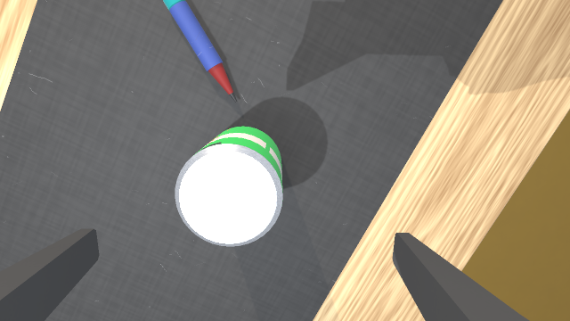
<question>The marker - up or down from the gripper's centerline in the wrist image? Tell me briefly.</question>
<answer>Looks like up.</answer>
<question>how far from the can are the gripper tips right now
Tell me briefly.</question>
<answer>It measures 106 millimetres.</answer>
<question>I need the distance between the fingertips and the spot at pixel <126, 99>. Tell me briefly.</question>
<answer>About 256 millimetres from the spot at pixel <126, 99>.</answer>
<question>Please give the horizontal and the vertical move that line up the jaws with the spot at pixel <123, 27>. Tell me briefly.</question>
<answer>Approximately 128 millimetres left and 101 millimetres up.</answer>
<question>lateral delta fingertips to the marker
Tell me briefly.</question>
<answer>About 56 millimetres left, I think.</answer>
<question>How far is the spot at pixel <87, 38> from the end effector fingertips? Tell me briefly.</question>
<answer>The spot at pixel <87, 38> is 286 millimetres away.</answer>
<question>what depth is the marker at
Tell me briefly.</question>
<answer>Looks like 296 millimetres.</answer>
